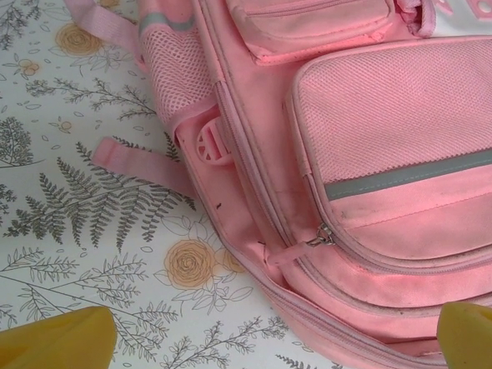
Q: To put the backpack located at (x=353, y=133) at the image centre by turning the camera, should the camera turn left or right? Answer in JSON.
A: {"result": "right"}
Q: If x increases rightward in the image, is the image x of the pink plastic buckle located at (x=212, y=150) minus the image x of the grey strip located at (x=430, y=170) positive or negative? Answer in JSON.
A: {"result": "negative"}
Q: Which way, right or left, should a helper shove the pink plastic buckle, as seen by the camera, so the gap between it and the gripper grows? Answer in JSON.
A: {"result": "left"}
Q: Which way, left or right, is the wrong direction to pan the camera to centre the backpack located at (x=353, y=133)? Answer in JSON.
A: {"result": "left"}
